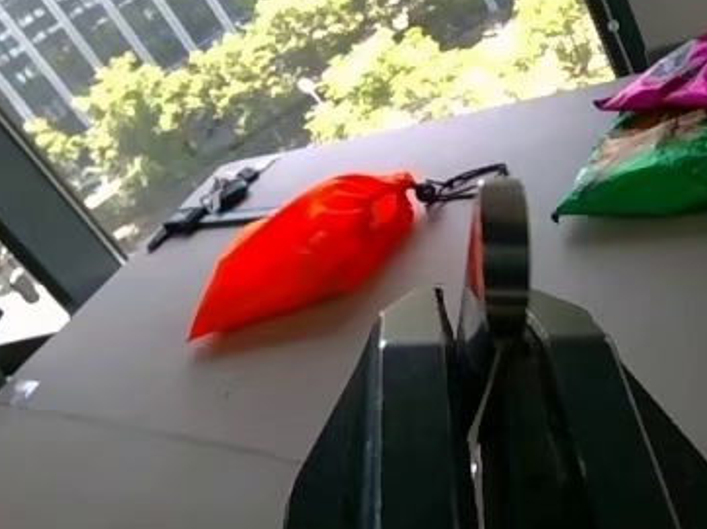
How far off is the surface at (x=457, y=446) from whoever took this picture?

Approximately 66 millimetres.

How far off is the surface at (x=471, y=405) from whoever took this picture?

Approximately 78 millimetres.

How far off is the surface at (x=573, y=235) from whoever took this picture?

Approximately 489 millimetres.

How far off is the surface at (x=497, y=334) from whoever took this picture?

Approximately 73 millimetres.

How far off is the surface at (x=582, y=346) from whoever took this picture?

Approximately 75 millimetres.

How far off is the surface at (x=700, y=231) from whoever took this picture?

Approximately 430 millimetres.

